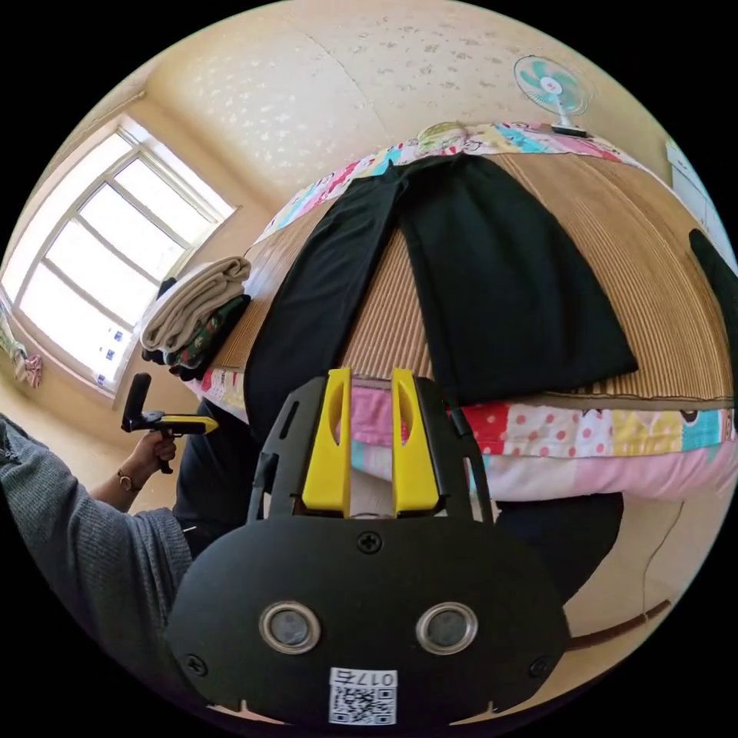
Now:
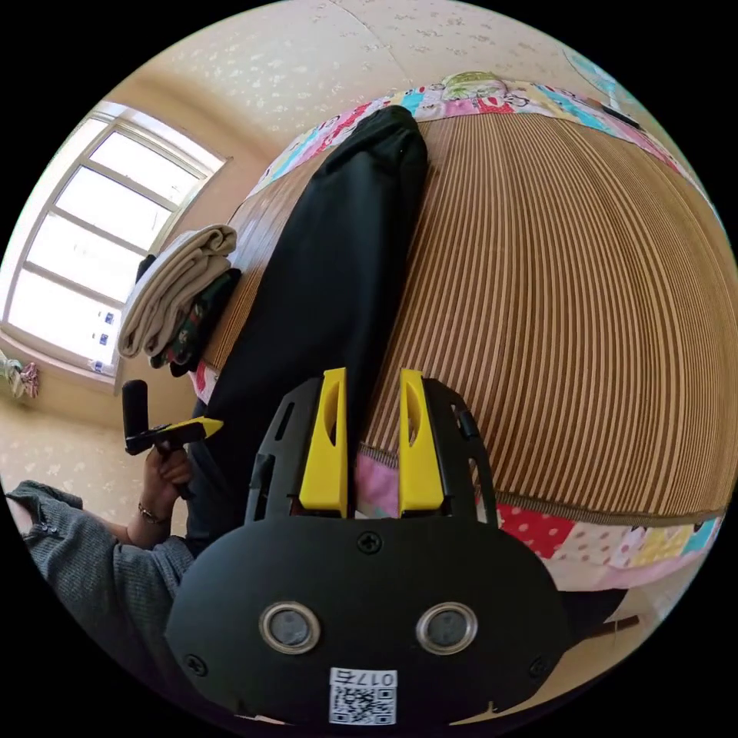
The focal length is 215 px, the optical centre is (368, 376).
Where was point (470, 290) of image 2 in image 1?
[402, 285]
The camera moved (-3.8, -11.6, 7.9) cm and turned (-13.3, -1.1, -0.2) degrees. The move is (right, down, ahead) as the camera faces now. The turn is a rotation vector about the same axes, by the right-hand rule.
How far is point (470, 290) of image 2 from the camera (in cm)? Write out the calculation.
Match in image 1: (402, 285)
Lens distortion: too large to triangulate
Estimated depth ≈ 17.4 cm
